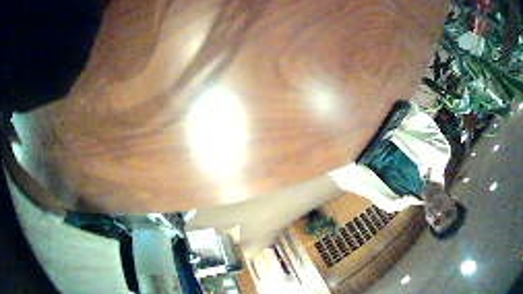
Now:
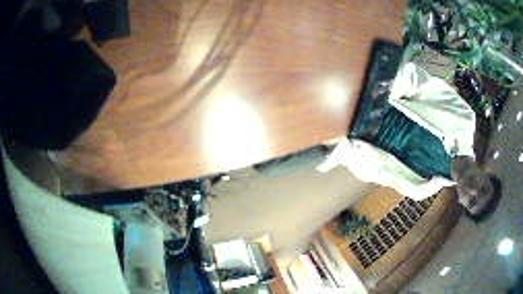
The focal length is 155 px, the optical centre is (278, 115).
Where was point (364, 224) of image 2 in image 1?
[331, 225]
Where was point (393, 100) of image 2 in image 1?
hidden
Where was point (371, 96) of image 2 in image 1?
[381, 139]
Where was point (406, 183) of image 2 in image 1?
[381, 197]
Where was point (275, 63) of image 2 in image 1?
[338, 123]
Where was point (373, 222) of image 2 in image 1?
[339, 224]
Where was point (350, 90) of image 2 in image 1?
[369, 135]
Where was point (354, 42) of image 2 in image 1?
[385, 105]
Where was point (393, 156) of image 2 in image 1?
[376, 174]
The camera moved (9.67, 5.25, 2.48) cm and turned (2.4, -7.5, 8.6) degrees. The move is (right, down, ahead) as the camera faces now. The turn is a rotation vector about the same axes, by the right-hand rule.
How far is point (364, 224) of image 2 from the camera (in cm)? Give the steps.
In image 1: (331, 225)
Lens distortion: too large to triangulate
Depth by eye: about 318.9 cm
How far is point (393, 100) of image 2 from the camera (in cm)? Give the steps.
In image 1: hidden, so can't triangulate
Depth by eye: about 49.5 cm
